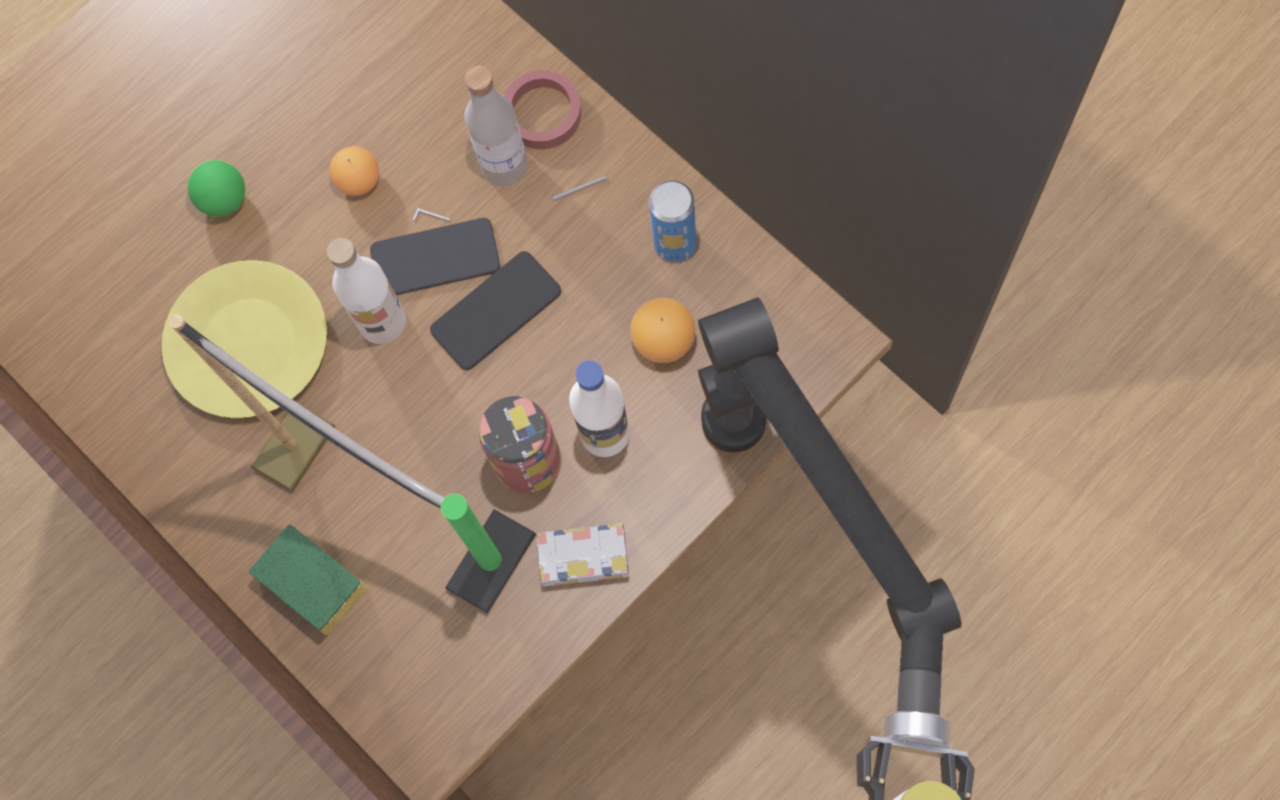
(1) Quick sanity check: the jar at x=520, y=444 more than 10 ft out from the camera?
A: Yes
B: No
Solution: B
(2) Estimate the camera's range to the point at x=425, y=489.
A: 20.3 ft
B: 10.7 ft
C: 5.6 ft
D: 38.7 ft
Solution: C
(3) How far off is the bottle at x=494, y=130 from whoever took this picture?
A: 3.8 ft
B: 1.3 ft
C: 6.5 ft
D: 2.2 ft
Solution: C
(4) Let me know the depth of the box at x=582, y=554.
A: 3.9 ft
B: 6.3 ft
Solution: B
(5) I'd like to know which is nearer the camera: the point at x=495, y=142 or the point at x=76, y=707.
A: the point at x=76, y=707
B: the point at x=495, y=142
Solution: B
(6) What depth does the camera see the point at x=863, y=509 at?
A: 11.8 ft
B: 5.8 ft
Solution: B
